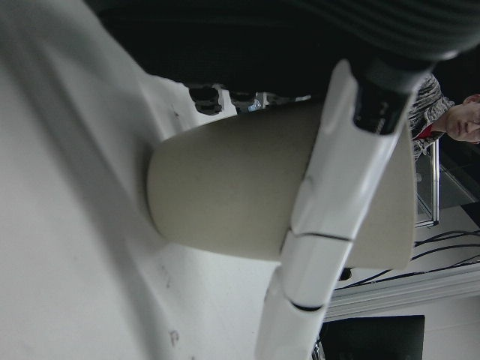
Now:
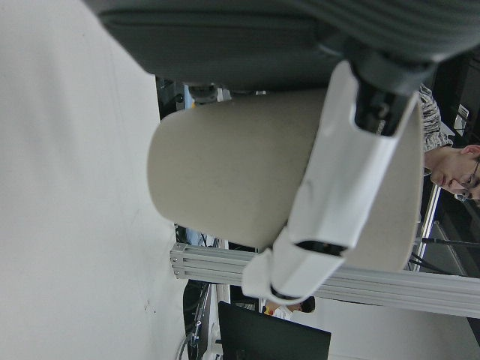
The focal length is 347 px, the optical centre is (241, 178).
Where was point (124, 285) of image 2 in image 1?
out of view
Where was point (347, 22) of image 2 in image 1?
on the gripper
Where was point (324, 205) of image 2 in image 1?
moved
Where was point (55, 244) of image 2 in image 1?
out of view
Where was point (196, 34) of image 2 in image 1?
on the gripper
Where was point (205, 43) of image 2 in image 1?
on the gripper
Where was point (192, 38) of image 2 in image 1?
on the gripper
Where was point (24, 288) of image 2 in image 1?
out of view
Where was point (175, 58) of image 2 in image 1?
on the gripper
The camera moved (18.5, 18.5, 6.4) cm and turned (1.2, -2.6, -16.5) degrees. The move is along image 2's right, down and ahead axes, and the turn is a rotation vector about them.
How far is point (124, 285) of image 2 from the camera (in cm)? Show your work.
Match in image 1: out of view, so can't triangulate
Depth by eye: about 50.6 cm
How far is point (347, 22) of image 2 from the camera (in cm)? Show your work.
Match in image 1: it moves with the camera, so can't triangulate
Depth by eye: about 6.2 cm
